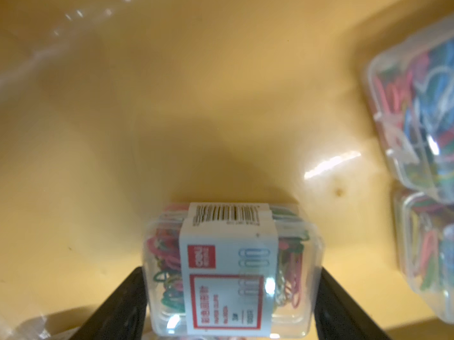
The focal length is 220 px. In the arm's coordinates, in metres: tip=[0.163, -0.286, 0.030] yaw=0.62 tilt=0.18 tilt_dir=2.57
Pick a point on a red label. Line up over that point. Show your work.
Red label: pixel (202, 254)
Spot straight below the gripper: (229, 274)
Gap right in the picture: about -0.008 m
Gap up in the picture: about 0.021 m
Picture right, in the arm's axes = (cos(yaw), sin(yaw)) = (cos(0.62), sin(0.62)) = (0.814, 0.581)
Picture up, in the arm's axes = (-sin(yaw), cos(yaw)) = (-0.581, 0.814)
Move = gap right * picture right + gap up * picture up = -0.008 * (0.814, 0.581) + 0.021 * (-0.581, 0.814) = (-0.019, 0.012) m
Target = tip + move = (0.163, -0.286) + (-0.019, 0.012) = (0.144, -0.274) m
Distance to move = sqrt((-0.019)^2 + 0.012^2) = 0.022 m
Already lined up (within 0.02 m)? 0.022 >= 0.02, so no
